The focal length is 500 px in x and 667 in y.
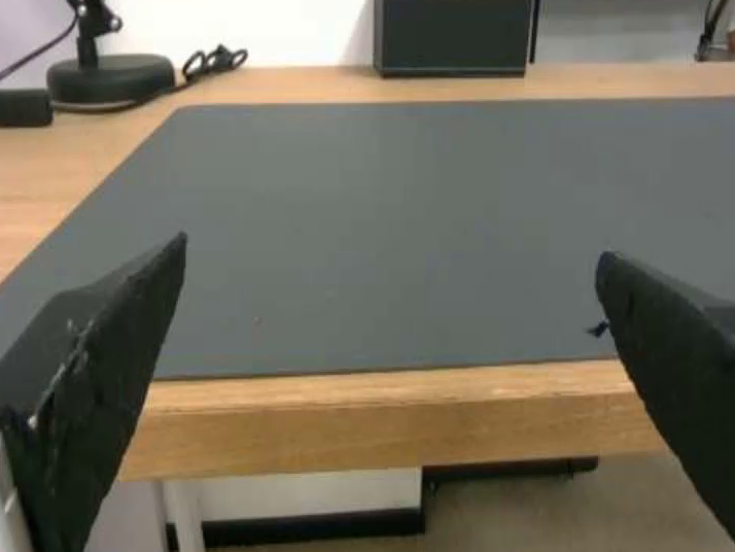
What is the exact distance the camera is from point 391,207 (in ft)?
1.060

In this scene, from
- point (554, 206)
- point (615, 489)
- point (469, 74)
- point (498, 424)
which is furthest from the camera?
point (615, 489)

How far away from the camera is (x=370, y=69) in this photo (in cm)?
74.9

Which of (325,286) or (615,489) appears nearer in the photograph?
(325,286)

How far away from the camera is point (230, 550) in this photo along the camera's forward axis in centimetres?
109.9

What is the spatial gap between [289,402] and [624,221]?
23.0 centimetres

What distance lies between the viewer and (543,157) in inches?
15.97

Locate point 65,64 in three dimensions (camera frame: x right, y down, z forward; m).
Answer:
(-0.377, -0.198, 0.599)

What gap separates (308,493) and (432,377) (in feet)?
3.178

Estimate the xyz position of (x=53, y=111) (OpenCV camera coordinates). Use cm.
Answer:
(-32.1, -12.6, 49.1)

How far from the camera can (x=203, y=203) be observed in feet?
1.054

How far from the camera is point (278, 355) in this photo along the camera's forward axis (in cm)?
20.4

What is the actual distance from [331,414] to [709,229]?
25.4 cm

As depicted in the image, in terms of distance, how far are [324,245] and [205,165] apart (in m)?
0.152

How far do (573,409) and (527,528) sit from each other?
1.059 metres

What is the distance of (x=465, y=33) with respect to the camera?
665mm

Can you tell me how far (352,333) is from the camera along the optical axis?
0.217 m

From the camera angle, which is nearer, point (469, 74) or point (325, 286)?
point (325, 286)

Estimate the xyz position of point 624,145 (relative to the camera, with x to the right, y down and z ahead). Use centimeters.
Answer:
(22.1, -8.4, 43.3)

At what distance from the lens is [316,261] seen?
0.265 metres

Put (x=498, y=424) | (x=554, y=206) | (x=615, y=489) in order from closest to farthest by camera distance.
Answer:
(x=498, y=424), (x=554, y=206), (x=615, y=489)

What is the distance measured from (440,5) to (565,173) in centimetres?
34.9

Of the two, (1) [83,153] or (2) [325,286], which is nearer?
(2) [325,286]
